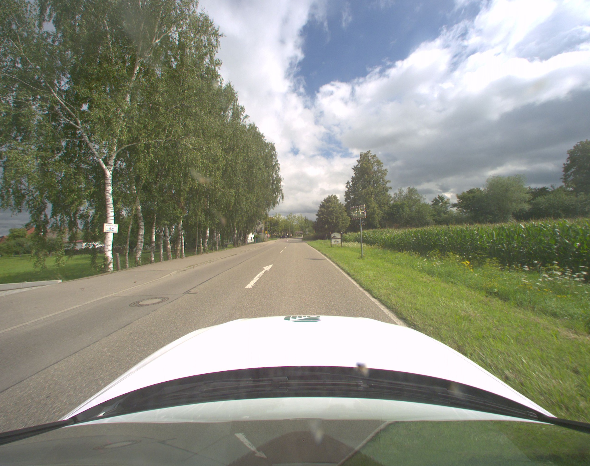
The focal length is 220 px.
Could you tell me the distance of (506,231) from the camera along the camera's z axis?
9.24 metres

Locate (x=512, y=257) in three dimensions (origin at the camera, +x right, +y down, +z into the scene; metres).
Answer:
(8.72, 1.03, 9.03)

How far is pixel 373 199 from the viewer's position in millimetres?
51925

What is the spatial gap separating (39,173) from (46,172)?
585mm

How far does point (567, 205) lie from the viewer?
151 feet

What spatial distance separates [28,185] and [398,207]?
60941mm

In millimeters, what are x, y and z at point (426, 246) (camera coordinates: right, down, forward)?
(8443, 987, 14673)

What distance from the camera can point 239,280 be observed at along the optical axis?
23.8 feet

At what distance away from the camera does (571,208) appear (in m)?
44.7

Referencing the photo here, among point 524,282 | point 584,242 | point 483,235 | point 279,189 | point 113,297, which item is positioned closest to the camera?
point 524,282

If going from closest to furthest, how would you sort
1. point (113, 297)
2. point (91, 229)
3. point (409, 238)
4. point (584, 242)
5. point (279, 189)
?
point (113, 297)
point (584, 242)
point (91, 229)
point (409, 238)
point (279, 189)

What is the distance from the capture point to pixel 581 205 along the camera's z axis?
43.8m

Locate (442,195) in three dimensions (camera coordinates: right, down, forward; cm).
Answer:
(4034, -1002, 6201)

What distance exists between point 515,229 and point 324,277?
804cm

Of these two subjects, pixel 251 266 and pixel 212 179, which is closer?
pixel 251 266

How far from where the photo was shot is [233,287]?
6452 millimetres

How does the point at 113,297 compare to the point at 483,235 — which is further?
the point at 483,235

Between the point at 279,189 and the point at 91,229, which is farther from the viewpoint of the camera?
the point at 279,189

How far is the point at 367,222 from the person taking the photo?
58569mm

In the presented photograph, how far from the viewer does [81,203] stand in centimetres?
932

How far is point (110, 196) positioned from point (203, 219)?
340 inches

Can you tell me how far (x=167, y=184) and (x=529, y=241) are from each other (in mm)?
16402

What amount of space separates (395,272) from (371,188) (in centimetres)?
4931
